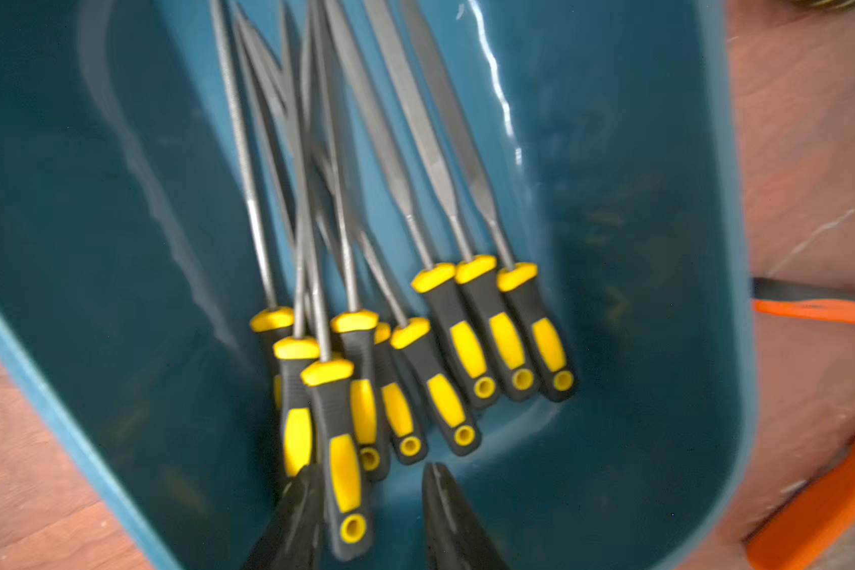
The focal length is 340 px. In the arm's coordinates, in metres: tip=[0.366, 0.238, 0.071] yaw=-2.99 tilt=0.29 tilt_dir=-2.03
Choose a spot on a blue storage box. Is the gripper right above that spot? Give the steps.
Blue storage box: at (39, 179)
Spot straight below the gripper: (367, 423)
Gap right in the picture ~ -0.078 m
Gap up in the picture ~ 0.077 m
Picture right, in the arm's axes = (cos(yaw), sin(yaw)) = (cos(-2.99), sin(-2.99)) = (-0.989, -0.151)
Picture up, in the arm's axes = (-sin(yaw), cos(yaw)) = (0.151, -0.989)
Move = gap right * picture right + gap up * picture up = -0.078 * (-0.989, -0.151) + 0.077 * (0.151, -0.989) = (0.089, -0.064) m
Goal = tip + move = (0.366, 0.238) + (0.089, -0.064) = (0.455, 0.174) m
Length of the move = sqrt(0.089**2 + (-0.064)**2) = 0.110 m
Lined up (within 0.02 m)? 0.110 >= 0.02, so no
